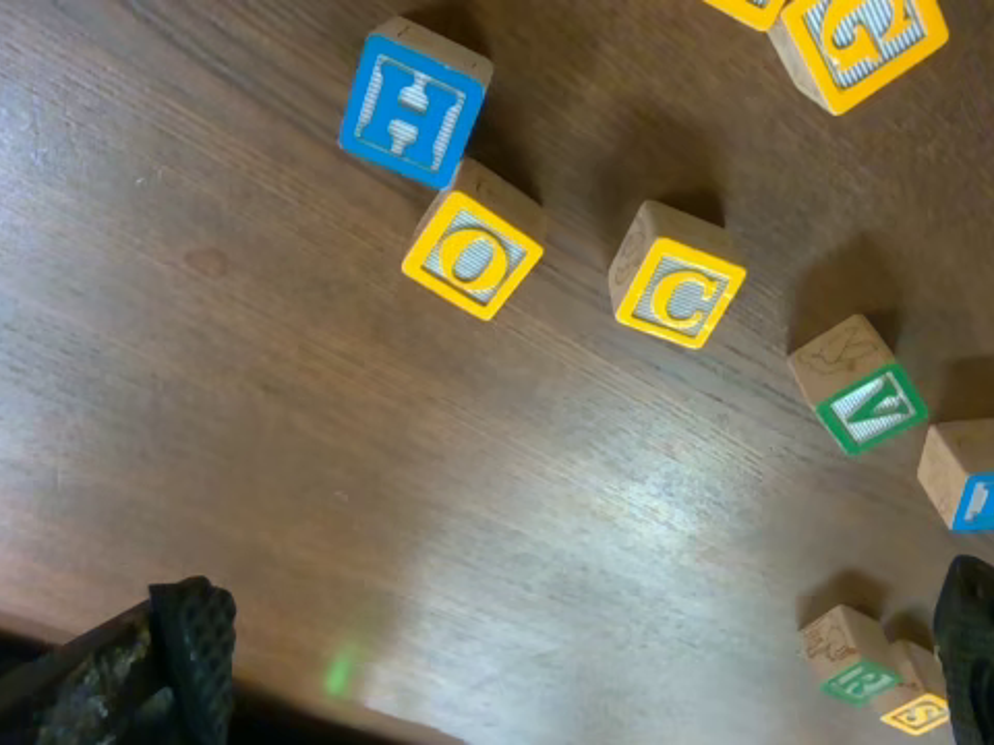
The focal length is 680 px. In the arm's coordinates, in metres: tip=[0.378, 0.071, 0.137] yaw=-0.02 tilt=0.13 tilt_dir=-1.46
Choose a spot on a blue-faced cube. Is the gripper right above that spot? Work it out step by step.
Blue-faced cube: pixel (984, 474)
Spot straight below the gripper: (558, 228)
Gap right in the image ≈ 0.155 m
Gap up in the image ≈ -0.081 m
Image right, in the arm's axes = (cos(yaw), sin(yaw)) = (cos(-0.02), sin(-0.02)) = (1.000, -0.020)
Image up, in the arm's axes = (-sin(yaw), cos(yaw)) = (0.020, 1.000)
Move = gap right · image right + gap up · image up = 0.155 · (1.000, -0.020) + (-0.081) · (0.020, 1.000) = (0.153, -0.084) m
Target = tip + move = (0.378, 0.071) + (0.153, -0.084) = (0.531, -0.013) m
Length of the move = √(0.153² + (-0.084)²) = 0.175 m
Lined up (within 0.02 m)? 0.175 ≥ 0.02, so no
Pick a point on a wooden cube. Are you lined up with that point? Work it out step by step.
Wooden cube: pixel (856, 383)
Spot straight below the gripper: (558, 228)
Gap right in the image ≈ 0.097 m
Gap up in the image ≈ -0.040 m
Image right, in the arm's axes = (cos(yaw), sin(yaw)) = (cos(-0.02), sin(-0.02)) = (1.000, -0.020)
Image up, in the arm's axes = (-sin(yaw), cos(yaw)) = (0.020, 1.000)
Move = gap right · image right + gap up · image up = 0.097 · (1.000, -0.020) + (-0.040) · (0.020, 1.000) = (0.096, -0.042) m
Target = tip + move = (0.378, 0.071) + (0.096, -0.042) = (0.474, 0.029) m
Length of the move = √(0.096² + (-0.042)²) = 0.105 m
Lined up (within 0.02 m)? 0.105 ≥ 0.02, so no
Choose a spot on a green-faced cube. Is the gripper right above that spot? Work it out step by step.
Green-faced cube: pixel (845, 650)
Spot straight below the gripper: (558, 228)
Gap right in the image ≈ 0.139 m
Gap up in the image ≈ -0.203 m
Image right, in the arm's axes = (cos(yaw), sin(yaw)) = (cos(-0.02), sin(-0.02)) = (1.000, -0.020)
Image up, in the arm's axes = (-sin(yaw), cos(yaw)) = (0.020, 1.000)
Move = gap right · image right + gap up · image up = 0.139 · (1.000, -0.020) + (-0.203) · (0.020, 1.000) = (0.135, -0.206) m
Target = tip + move = (0.378, 0.071) + (0.135, -0.206) = (0.513, -0.135) m
Length of the move = √(0.135² + (-0.206)²) = 0.246 m
Lined up (within 0.02 m)? 0.246 ≥ 0.02, so no
